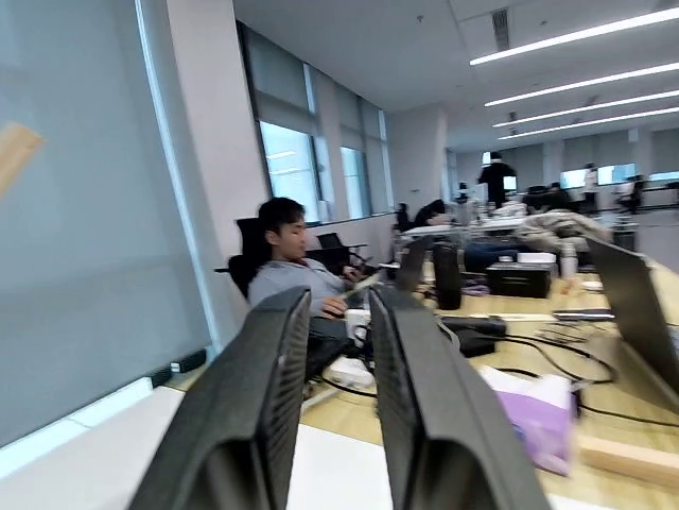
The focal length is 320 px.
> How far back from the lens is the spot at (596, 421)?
0.484 metres
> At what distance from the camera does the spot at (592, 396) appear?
0.545 metres
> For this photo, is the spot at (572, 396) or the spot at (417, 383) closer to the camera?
the spot at (417, 383)
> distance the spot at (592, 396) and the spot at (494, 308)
0.476 metres
